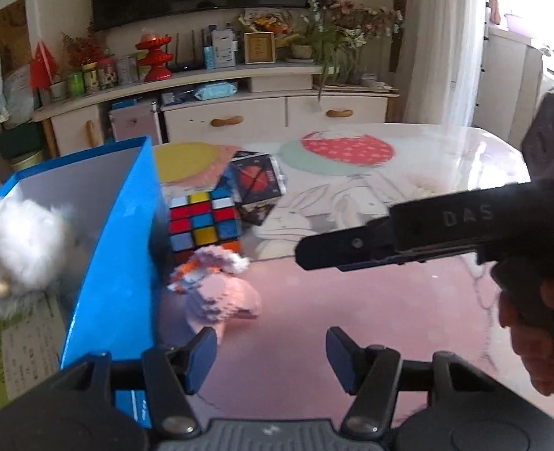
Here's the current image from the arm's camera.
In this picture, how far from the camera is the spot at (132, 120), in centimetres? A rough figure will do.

About 121 cm

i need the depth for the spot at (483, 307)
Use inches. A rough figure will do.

About 9 in

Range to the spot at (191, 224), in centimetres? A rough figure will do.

About 22 cm

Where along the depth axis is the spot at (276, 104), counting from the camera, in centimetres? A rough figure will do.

About 135 cm

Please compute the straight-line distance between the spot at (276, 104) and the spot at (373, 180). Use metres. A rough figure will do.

About 1.09 m

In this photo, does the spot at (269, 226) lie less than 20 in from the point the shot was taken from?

Yes

